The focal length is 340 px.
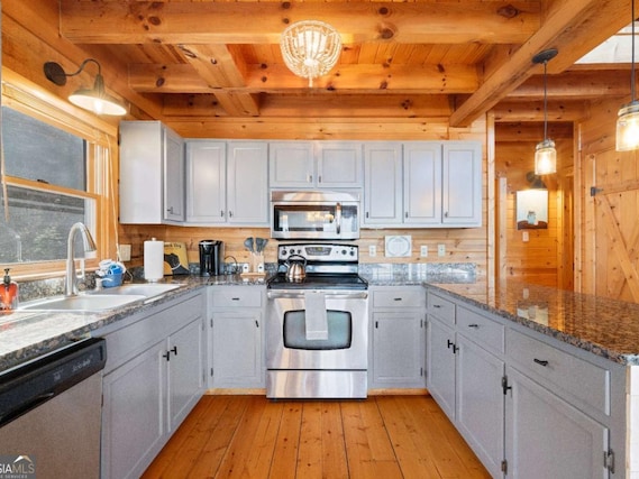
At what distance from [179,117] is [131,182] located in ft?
3.47

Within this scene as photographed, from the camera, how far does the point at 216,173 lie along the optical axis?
120 inches

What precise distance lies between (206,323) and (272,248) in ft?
3.12

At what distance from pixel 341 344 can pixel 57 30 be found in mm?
2724

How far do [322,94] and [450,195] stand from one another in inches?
61.7

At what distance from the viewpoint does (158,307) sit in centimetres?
190

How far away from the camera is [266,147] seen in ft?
10.00

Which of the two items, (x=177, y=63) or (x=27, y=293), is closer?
(x=27, y=293)

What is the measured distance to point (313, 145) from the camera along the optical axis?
304 cm

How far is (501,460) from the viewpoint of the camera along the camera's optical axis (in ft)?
5.14

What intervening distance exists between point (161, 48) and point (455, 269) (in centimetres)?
314

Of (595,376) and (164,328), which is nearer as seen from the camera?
(595,376)

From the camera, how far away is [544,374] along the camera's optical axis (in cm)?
128

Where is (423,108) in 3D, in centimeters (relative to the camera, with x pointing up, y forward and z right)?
(129, 334, 103)

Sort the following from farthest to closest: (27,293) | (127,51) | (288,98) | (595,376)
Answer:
1. (288,98)
2. (127,51)
3. (27,293)
4. (595,376)

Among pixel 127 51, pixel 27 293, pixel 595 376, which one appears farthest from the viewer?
pixel 127 51

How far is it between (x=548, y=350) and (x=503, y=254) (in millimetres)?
3846

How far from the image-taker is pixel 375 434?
2226 millimetres

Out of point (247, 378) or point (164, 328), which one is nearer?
point (164, 328)

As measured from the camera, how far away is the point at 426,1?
6.45 ft

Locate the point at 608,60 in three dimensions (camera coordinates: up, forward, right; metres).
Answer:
(1.28, 2.40, 2.05)

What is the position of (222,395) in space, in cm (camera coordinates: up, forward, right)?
(-127, 279, -79)

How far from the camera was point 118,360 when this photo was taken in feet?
4.92
